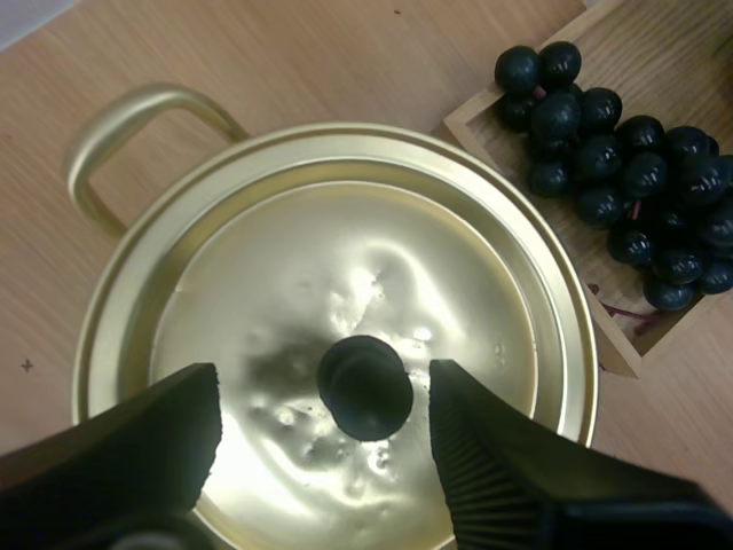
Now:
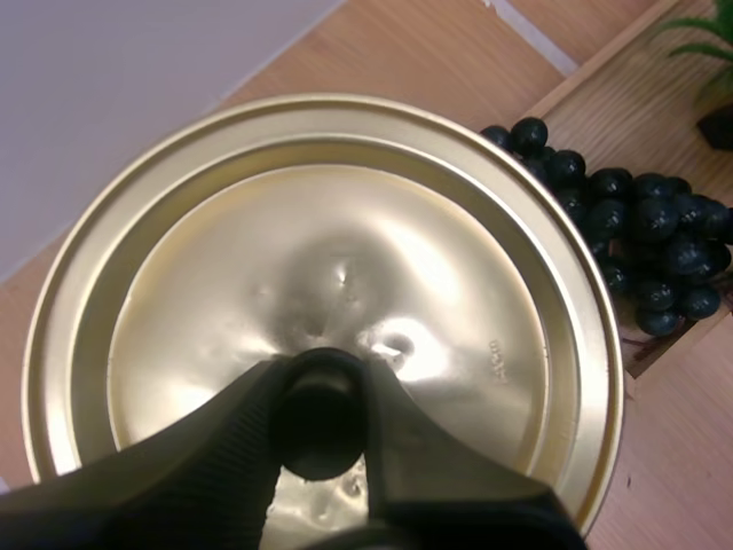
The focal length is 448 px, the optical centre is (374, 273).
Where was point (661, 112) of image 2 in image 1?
[681, 61]
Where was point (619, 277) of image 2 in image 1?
[643, 244]
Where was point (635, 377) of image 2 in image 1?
[642, 354]
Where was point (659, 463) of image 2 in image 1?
[643, 440]
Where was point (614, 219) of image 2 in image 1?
[652, 176]
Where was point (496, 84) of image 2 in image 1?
[508, 0]
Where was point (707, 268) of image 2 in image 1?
out of view
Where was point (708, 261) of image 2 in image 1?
out of view
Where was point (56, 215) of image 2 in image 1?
out of view
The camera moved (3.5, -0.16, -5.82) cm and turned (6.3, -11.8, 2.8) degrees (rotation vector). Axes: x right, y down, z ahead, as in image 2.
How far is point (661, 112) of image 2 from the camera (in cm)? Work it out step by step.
Match in image 1: (681, 61)
Lens distortion: small
Without the rotation = (681, 61) rotated by (-6.3, 11.8, -2.8) degrees = (807, 68)
Parallax in x = 807 − 661 = 146 px
Pixels from centre = 807 − 374 = 433 px
Depth = (focal length × move right − pixels from centre × move ahead) / parallax = (448 × 3.5 − 433 × (-5.82)) / 146 = (1568 − (-2520.06)) / 146 = 4088.06 / 146 = 28.0 cm
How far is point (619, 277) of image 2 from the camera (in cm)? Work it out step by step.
Match in image 1: (643, 244)
Lens distortion: small
Without the rotation = (643, 244) rotated by (-6.3, 11.8, -2.8) degrees = (787, 275)
Parallax in x = 787 − 619 = 168 px
Pixels from centre = 787 − 374 = 413 px
Depth = (focal length × move right − pixels from centre × move ahead) / parallax = (448 × 3.5 − 413 × (-5.82)) / 168 = (1568 − (-2403.66)) / 168 = 3971.66 / 168 = 23.6 cm
